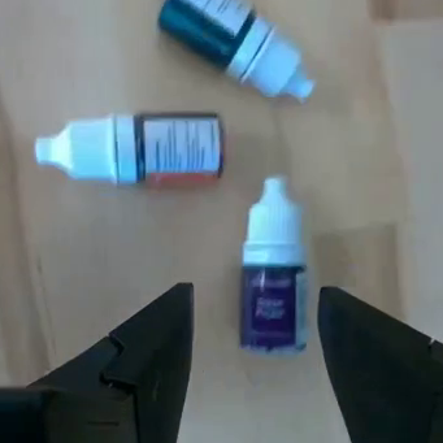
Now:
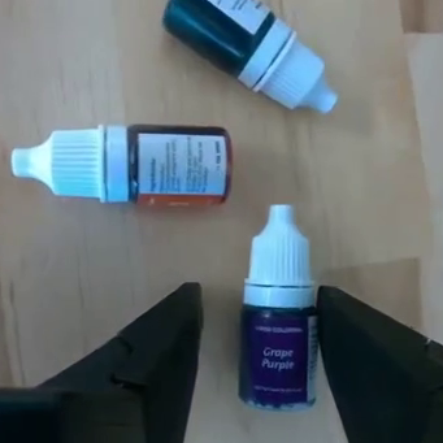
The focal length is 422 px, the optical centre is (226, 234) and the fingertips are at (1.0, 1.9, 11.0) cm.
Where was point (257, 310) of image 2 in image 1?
[253, 268]
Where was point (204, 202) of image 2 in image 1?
[202, 178]
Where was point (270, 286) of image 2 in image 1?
[266, 246]
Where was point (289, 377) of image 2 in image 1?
[279, 323]
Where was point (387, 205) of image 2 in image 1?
[364, 177]
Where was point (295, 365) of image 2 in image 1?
[285, 313]
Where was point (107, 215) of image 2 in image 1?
[119, 194]
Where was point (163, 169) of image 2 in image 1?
[165, 151]
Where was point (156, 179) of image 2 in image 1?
[160, 160]
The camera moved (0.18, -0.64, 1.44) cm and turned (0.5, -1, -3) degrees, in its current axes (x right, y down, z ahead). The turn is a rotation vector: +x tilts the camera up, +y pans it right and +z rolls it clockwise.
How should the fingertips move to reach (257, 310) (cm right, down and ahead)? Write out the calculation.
Same point in image 1: (253, 268)
Lens distortion: small
Without the rotation = (253, 268) rotated by (-0.5, 1, 3) degrees = (259, 273)
Disparity in y = 273 - 310 = -37 px
Pixels from centre = 273 - 234 = 39 px
Depth = (focal length * move down - pixels from centre * move ahead) / disparity = (422 * (-0.64) - 39 * 1.44) / (-37) = (-270.08 - 56.16) / (-37) = -326.24 / (-37) = 8.8 cm
Right of the camera = (x - centre x) * depth / focal length = (257 - 226) * 8.8 / 422 = 0.6 cm
Down from the camera = (y - centre y) * depth / focal length = (310 - 234) * 8.8 / 422 = 1.6 cm
Offset = (right, down, depth) - fingertips = (0.6, 1.6, 8.8) - (1.0, 1.9, 11.0) = (-0.4, -0.3, -2.2) cm
Between the fingers? maybe
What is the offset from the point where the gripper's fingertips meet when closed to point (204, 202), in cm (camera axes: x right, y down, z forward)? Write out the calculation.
Same point in image 1: (202, 178)
Lens distortion: small
Without the rotation = (202, 178) rotated by (-0.5, 1, 3) degrees = (212, 181)
Disparity in y = 181 - 202 = -21 px
Pixels from centre = 181 - 234 = -53 px
Depth = (focal length * move down - pixels from centre * move ahead) / disparity = (422 * (-0.64) - (-53) * 1.44) / (-21) = (-270.08 - (-76.32)) / (-21) = -193.76 / (-21) = 9.2 cm
Right of the camera = (x - centre x) * depth / focal length = (204 - 226) * 9.2 / 422 = -0.5 cm
Down from the camera = (y - centre y) * depth / focal length = (202 - 234) * 9.2 / 422 = -0.7 cm
Offset = (right, down, depth) - fingertips = (-0.5, -0.7, 9.2) - (1.0, 1.9, 11.0) = (-1.5, -2.6, -1.8) cm
Between the fingers? no
